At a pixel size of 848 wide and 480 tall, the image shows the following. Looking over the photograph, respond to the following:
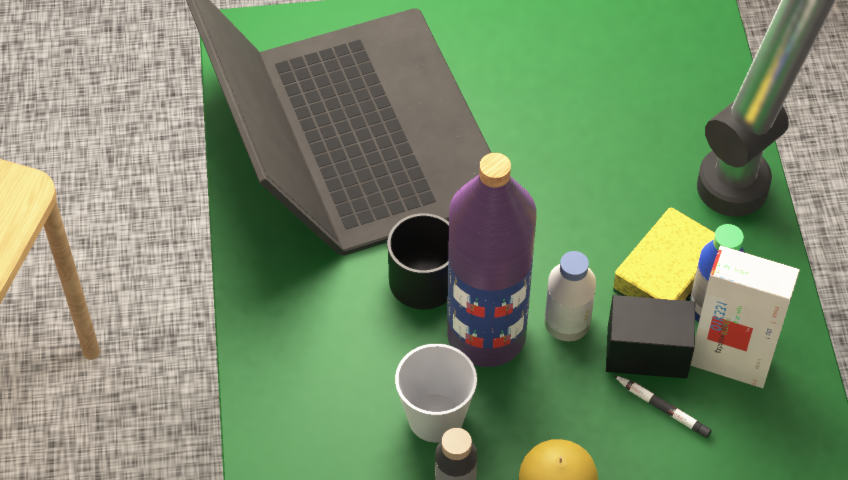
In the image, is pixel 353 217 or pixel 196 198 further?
pixel 196 198

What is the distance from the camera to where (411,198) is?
2092mm

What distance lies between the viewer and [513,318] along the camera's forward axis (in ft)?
6.270

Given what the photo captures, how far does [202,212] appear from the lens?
10.203 feet

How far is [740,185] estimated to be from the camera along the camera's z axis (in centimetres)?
206.8

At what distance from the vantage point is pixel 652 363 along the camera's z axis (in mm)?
1951

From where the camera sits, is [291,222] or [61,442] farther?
[61,442]

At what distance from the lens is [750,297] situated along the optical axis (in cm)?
183.7

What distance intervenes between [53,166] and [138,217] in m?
0.193

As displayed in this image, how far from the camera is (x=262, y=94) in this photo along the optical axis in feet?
6.888

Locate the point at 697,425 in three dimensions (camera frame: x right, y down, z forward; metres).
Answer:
(0.292, 0.198, 1.926)

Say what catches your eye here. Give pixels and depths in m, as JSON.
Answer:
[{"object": "box", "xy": [742, 316], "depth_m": 1.869}, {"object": "laptop", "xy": [349, 122], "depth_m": 2.157}]

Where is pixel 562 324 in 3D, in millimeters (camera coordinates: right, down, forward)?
(151, 92, 1971)

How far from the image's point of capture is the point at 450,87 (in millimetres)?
2187

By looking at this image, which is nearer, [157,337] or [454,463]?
[454,463]

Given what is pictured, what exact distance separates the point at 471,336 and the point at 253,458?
0.872 feet

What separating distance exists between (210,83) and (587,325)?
0.569 metres

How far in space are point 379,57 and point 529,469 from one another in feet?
2.013
